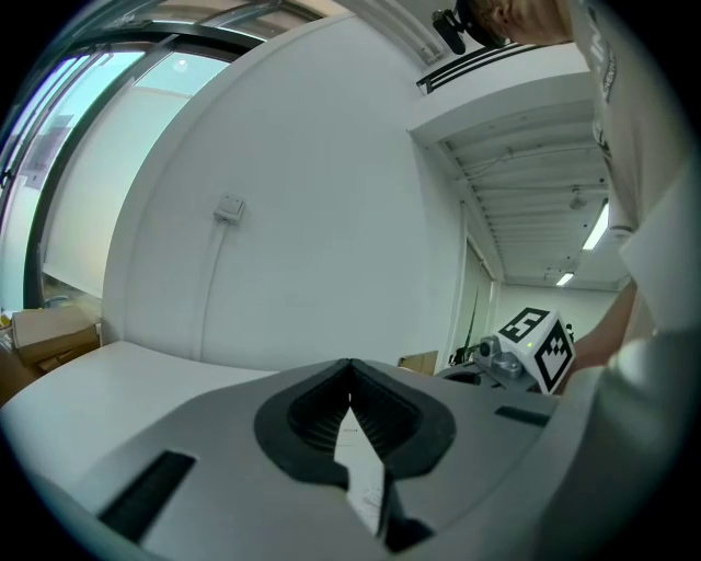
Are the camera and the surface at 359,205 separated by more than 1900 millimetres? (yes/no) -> No
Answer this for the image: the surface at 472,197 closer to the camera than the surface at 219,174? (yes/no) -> No
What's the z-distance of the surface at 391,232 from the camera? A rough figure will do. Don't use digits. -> Eight hundred ninety-two millimetres
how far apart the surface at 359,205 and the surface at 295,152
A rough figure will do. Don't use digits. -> Three hundred seventy millimetres
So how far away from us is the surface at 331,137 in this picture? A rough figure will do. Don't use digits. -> Six hundred thirty-seven millimetres
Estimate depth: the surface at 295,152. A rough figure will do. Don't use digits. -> Five hundred fifty-three millimetres
